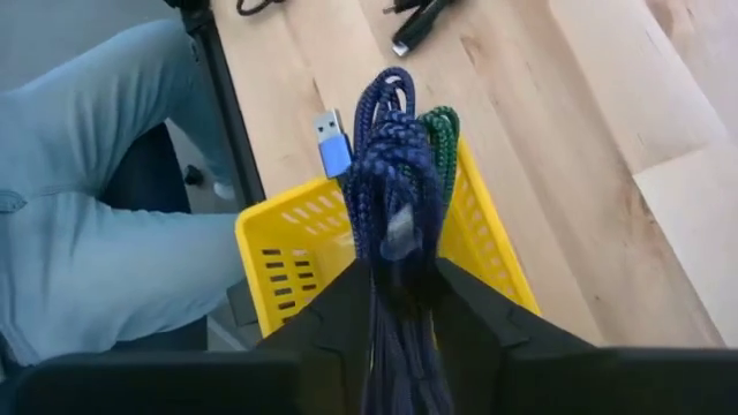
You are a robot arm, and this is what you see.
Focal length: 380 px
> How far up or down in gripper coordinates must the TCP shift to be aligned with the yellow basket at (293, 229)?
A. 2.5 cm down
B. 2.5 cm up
A.
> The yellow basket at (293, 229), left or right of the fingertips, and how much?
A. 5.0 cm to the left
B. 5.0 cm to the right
A.
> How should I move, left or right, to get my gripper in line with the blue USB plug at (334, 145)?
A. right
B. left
B.
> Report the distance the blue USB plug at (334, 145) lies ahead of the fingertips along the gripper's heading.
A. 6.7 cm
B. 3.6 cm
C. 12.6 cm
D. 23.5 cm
A.
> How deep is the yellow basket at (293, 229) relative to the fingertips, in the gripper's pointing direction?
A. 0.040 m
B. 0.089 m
B.
